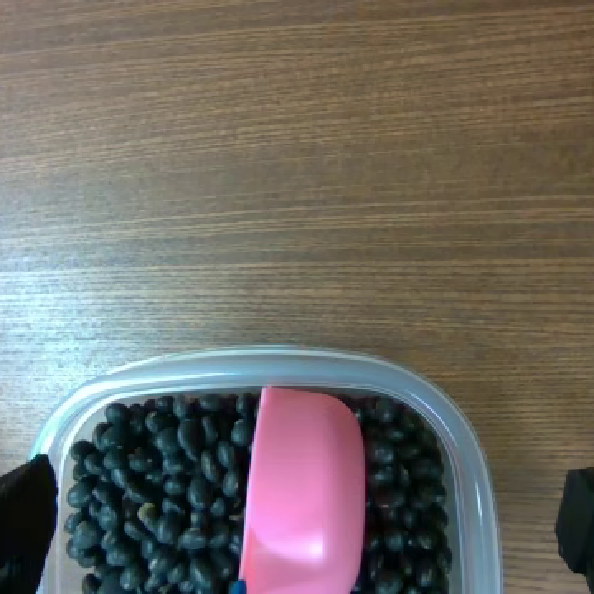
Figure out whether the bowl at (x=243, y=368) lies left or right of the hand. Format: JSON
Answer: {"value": "left"}
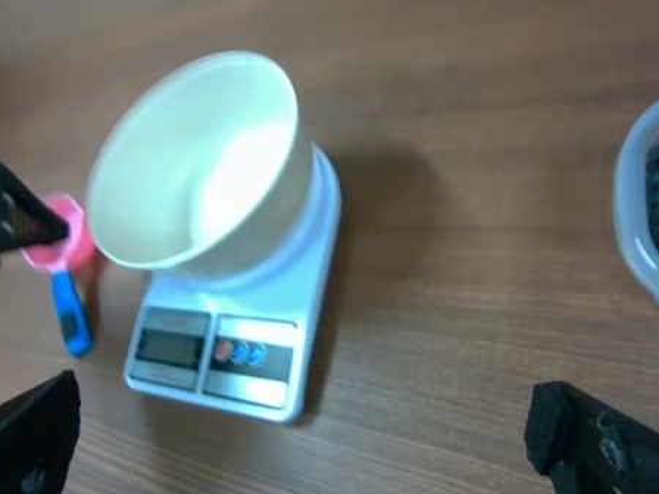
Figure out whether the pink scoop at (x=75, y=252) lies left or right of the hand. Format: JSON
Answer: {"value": "left"}
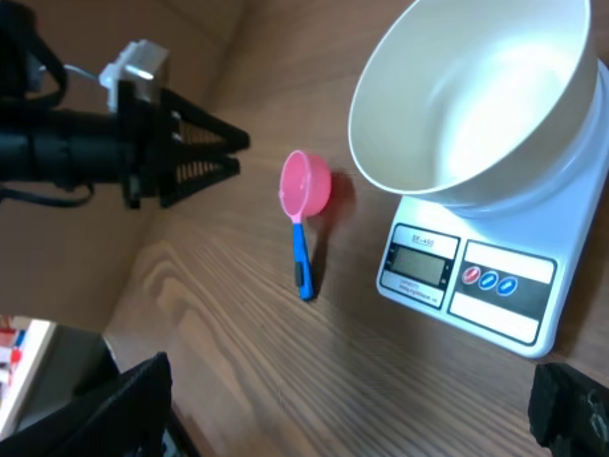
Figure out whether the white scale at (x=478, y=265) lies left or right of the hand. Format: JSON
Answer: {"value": "right"}
